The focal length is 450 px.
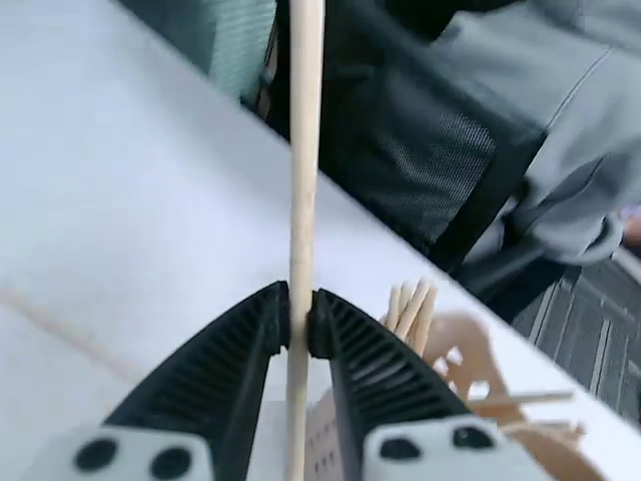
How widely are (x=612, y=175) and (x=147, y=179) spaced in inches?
25.72

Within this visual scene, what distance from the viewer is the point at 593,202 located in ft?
2.382

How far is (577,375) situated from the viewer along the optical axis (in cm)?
146.7

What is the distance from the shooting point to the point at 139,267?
0.377 m

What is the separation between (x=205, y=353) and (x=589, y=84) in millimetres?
704

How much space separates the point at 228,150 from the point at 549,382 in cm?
41.6

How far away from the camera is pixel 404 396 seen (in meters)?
0.093

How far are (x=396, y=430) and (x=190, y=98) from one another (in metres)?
0.526

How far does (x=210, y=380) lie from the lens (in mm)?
96

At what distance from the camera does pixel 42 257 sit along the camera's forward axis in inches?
13.87

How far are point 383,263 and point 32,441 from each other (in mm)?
330

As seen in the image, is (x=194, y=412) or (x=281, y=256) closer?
(x=194, y=412)

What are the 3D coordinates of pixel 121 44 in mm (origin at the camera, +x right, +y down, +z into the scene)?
(-253, -239, 551)

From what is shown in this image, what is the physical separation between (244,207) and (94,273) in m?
0.153

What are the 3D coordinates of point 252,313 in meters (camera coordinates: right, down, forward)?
(-0.021, 0.020, 0.122)

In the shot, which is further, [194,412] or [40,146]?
[40,146]

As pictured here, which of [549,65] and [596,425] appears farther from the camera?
[549,65]

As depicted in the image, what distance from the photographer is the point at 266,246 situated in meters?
0.440

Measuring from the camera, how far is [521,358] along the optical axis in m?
0.464

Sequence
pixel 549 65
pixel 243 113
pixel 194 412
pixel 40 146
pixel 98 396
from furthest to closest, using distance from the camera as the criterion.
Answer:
pixel 549 65, pixel 243 113, pixel 40 146, pixel 98 396, pixel 194 412

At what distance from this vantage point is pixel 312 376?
37.1 cm

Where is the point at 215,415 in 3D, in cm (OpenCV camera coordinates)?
(-2.2, 3.3, 8.6)

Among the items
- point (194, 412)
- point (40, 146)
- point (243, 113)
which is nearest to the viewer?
point (194, 412)
